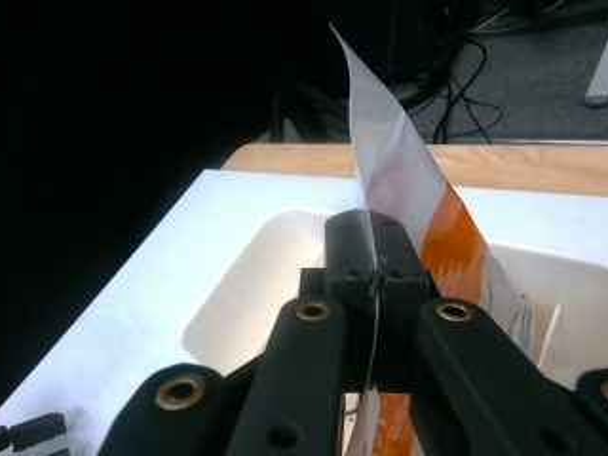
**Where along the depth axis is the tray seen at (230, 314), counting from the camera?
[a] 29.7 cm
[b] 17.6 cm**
[a]

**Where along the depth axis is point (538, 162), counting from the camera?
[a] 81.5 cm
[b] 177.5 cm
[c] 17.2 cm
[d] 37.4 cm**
[d]

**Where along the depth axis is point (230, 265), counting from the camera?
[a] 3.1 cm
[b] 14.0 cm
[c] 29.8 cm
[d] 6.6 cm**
[c]

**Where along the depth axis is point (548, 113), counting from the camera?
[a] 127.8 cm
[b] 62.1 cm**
[a]

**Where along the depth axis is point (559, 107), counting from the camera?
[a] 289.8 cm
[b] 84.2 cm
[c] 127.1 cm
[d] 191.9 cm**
[c]

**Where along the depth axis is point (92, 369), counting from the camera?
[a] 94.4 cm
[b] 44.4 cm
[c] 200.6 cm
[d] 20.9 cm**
[b]

